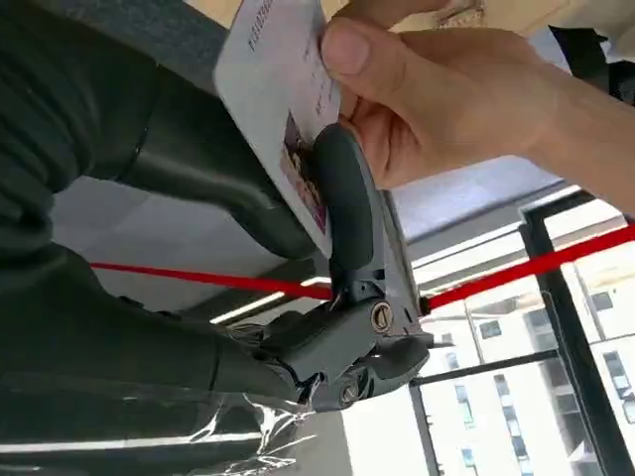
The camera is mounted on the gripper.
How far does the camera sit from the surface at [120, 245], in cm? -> 283 centimeters
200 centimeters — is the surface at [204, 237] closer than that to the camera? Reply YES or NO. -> NO
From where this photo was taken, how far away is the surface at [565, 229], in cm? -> 320 centimeters
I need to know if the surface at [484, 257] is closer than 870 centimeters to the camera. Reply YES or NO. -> YES
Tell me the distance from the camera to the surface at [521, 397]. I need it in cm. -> 317 centimeters
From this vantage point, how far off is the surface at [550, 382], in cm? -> 305 centimeters
